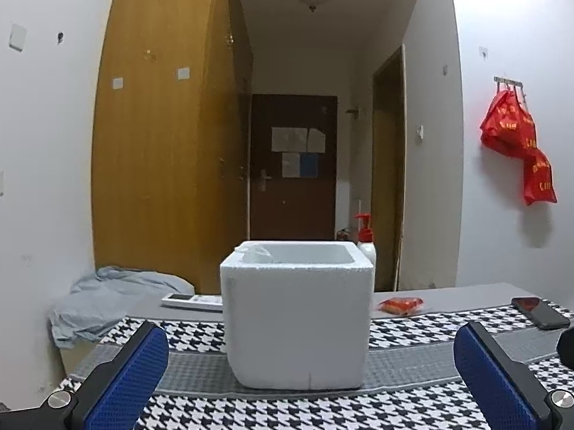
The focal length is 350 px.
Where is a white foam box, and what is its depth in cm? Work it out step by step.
Position in the image: (296, 301)
Edges: (223, 315), (369, 315)
Apparent size = 369 - 223 = 146 px
Physical size ≈ 17.0 cm
Distance = focal length * physical size / apparent size = 350 * 17.0 / 146 = 40.8 cm
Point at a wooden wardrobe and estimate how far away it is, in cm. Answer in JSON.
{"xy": [174, 75], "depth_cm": 148.9}
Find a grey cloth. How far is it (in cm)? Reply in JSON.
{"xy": [103, 298], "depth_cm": 125.3}
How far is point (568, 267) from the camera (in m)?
1.69
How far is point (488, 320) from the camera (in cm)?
59.9
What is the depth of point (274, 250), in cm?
53.9
